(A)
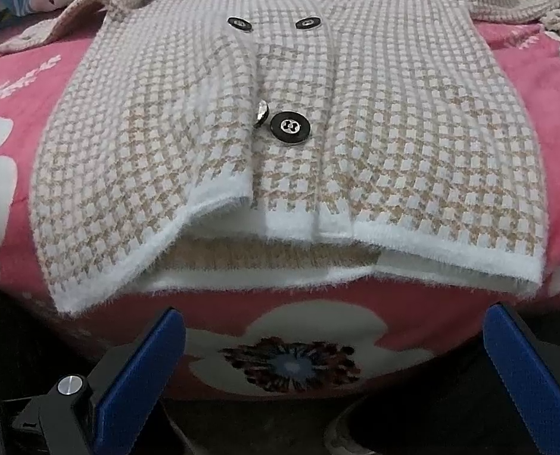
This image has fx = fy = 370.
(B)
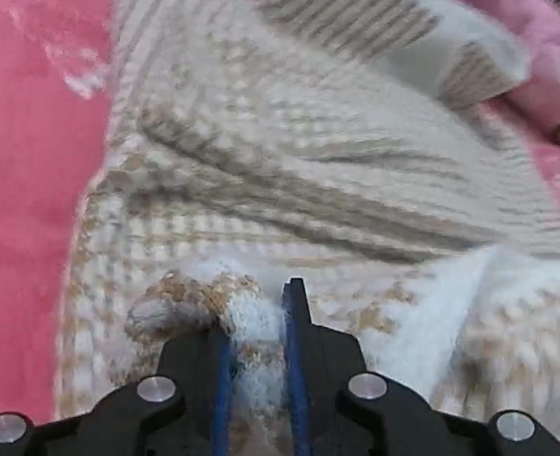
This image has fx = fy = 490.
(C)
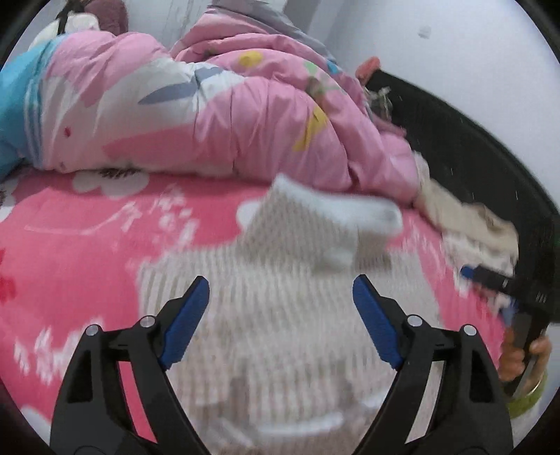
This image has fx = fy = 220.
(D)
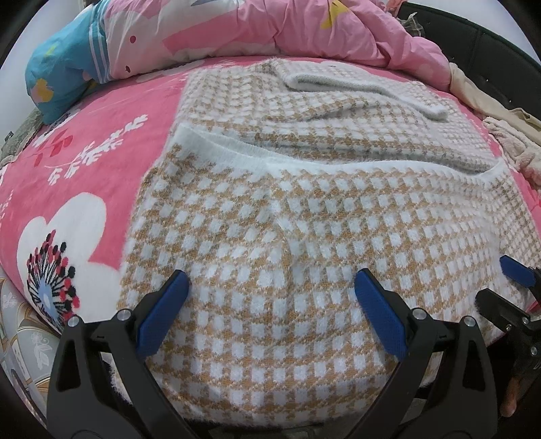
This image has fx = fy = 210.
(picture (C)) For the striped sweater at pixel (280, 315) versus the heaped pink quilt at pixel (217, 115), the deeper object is the heaped pink quilt.
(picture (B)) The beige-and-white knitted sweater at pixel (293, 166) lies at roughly 255 mm from the camera.
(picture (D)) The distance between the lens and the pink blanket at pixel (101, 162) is 170 mm.
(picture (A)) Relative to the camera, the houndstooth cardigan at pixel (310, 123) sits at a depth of 250 mm.
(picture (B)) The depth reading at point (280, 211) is 253 mm.
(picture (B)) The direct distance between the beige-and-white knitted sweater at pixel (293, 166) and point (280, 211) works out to 25 mm.
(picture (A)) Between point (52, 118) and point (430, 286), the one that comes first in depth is point (430, 286).
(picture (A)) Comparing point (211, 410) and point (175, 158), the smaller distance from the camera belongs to point (175, 158).
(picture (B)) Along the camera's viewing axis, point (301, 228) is 256 mm out.
